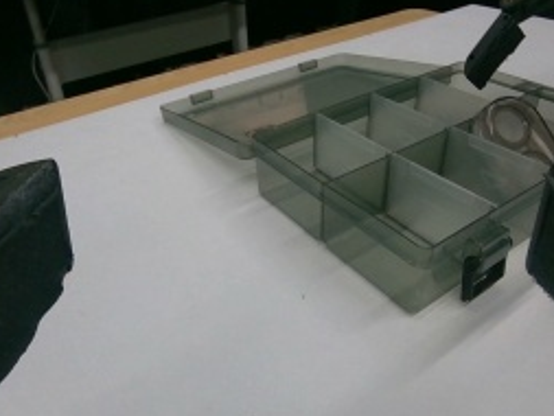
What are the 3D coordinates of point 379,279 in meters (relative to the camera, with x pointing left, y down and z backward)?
(-0.049, 0.034, -0.230)

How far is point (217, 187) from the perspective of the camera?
310 millimetres

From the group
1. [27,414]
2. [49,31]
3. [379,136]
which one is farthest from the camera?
[49,31]

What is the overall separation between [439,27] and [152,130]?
0.403 m

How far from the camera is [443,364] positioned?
197 millimetres

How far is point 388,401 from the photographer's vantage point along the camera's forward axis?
0.605ft

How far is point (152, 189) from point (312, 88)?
0.189m

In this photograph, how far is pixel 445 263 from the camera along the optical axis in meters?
0.201

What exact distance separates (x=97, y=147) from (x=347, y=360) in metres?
0.254

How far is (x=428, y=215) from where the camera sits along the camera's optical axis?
24.5 cm

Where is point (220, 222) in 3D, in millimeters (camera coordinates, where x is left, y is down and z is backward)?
(34, 8, -280)

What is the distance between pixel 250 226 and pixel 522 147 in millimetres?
165

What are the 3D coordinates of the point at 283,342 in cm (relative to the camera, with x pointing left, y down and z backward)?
(-0.3, 5.8, -20.8)

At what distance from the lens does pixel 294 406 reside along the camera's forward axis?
184 millimetres

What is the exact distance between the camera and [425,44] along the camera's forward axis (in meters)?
0.533

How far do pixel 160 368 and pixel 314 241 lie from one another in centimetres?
10.6

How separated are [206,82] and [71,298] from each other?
0.954 feet

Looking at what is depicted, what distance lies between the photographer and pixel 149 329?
216 millimetres

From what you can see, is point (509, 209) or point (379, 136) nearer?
point (509, 209)

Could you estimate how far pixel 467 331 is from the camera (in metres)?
0.211

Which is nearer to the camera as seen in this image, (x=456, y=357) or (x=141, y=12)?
(x=456, y=357)

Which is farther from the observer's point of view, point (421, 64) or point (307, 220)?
point (421, 64)

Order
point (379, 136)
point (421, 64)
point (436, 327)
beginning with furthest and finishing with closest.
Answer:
point (421, 64)
point (379, 136)
point (436, 327)
